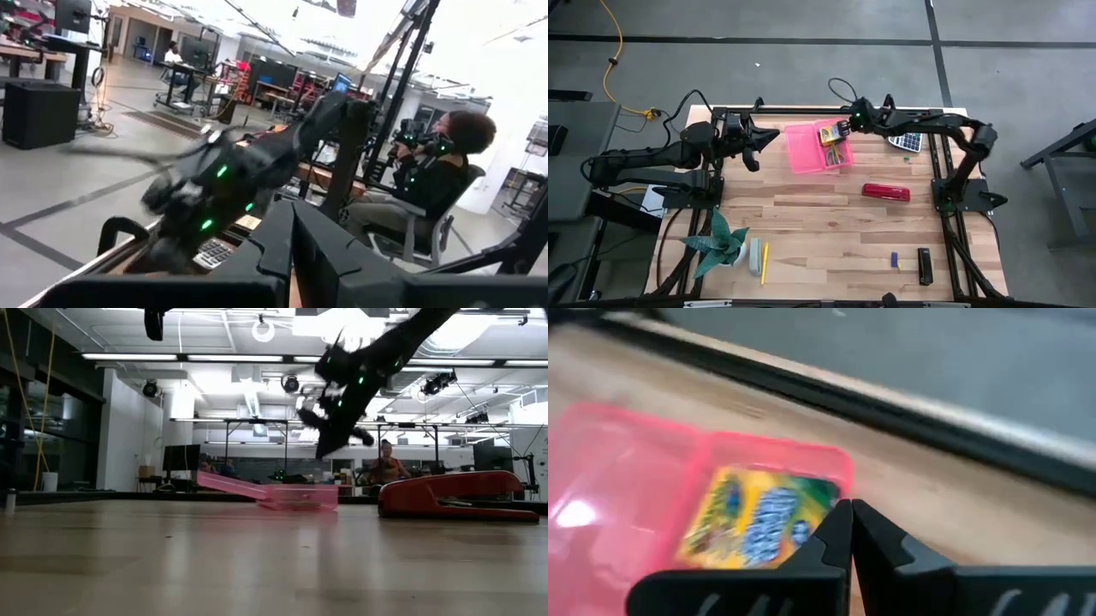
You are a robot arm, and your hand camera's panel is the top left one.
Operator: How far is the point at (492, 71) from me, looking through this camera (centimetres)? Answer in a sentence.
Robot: In this image, the depth of the point at (492, 71) is roughly 427.3 centimetres.
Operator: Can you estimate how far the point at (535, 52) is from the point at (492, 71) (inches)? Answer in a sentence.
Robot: The segment joining the point at (492, 71) and the point at (535, 52) has a length of 19.1 inches.
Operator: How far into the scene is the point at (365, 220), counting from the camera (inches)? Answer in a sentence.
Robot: The z-distance from the camera to the point at (365, 220) is 61.6 inches.
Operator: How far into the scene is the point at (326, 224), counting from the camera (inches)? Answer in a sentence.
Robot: The range from the camera to the point at (326, 224) is 3.3 inches.
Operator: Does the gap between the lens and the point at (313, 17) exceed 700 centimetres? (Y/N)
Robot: N
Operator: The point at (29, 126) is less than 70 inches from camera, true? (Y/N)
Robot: N
